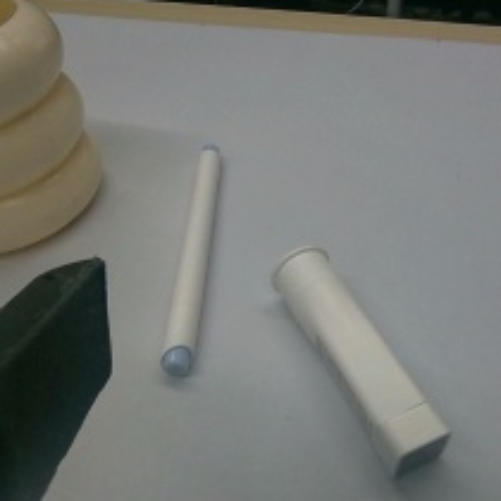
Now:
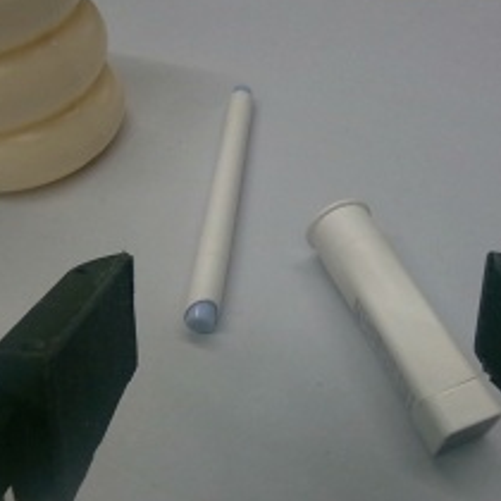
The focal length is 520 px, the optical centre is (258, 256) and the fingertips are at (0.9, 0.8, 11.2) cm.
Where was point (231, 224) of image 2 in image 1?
[203, 274]
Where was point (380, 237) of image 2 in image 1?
[337, 279]
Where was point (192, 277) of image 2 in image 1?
[167, 325]
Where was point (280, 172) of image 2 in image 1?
[248, 223]
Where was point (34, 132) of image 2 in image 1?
[18, 198]
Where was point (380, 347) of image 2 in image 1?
[341, 379]
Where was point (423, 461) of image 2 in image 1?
[384, 484]
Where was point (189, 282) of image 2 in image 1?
[165, 330]
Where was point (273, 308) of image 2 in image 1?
[243, 350]
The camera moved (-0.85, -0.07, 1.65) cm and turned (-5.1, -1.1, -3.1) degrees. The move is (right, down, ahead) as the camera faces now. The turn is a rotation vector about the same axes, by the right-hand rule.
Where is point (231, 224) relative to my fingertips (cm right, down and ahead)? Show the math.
Match in image 1: (203, 274)
Lens distortion: small
With the camera's turn undone = (203, 274) rotated by (5.1, 1.1, 3.1) degrees = (213, 225)
Parallax in x = 213 − 231 = -18 px
Pixels from centre = 213 − 258 = -45 px
Depth = (focal length × move right − pixels from centre × move ahead) / parallax = (520 × (-0.85) − (-45) × 1.65) / (-18) = (-442 − (-74.25)) / (-18) = -367.75 / (-18) = 20.4 cm
Right of the camera = (x − centre x) × depth / focal length = (231 − 258) × 20.4 / 520 = -1.1 cm
Down from the camera = (y − centre y) × depth / focal length = (224 − 256) × 20.4 / 520 = -1.3 cm
From the fingertips = (right, down, depth) − fingertips = (-1.1, -1.3, 20.4) − (0.9, 0.8, 11.2) = (-2.0, -2.1, 9.2) cm
Is that point where the fingertips would close? no
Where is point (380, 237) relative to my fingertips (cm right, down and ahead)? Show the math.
Match in image 1: (337, 279)
Lens distortion: small
With the camera's turn undone = (337, 279) rotated by (5.1, 1.1, 3.1) degrees = (347, 237)
Parallax in x = 347 − 380 = -33 px
Pixels from centre = 347 − 258 = 89 px
Depth = (focal length × move right − pixels from centre × move ahead) / parallax = (520 × (-0.85) − 89 × 1.65) / (-33) = (-442 − 146.85) / (-33) = -588.85 / (-33) = 17.8 cm
Right of the camera = (x − centre x) × depth / focal length = (380 − 258) × 17.8 / 520 = 4.2 cm
Down from the camera = (y − centre y) × depth / focal length = (237 − 256) × 17.8 / 520 = -0.7 cm
From the fingertips = (right, down, depth) − fingertips = (4.2, -0.7, 17.8) − (0.9, 0.8, 11.2) = (3.3, -1.5, 6.6) cm
Is that point where the fingertips would close? no
